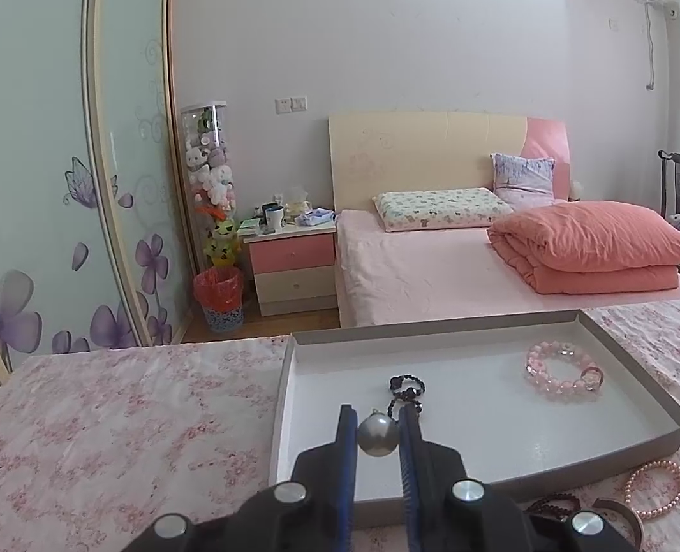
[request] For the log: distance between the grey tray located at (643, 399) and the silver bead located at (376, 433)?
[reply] 30.8 cm.
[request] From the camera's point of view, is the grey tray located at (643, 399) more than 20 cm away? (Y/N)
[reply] Y.
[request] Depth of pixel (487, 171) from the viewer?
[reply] 215.5 cm.
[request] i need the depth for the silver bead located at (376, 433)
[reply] 11.7 cm.
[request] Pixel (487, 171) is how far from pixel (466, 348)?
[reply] 204.1 cm.
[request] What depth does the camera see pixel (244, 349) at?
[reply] 43.5 cm.
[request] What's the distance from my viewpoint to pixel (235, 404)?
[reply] 34.6 cm.
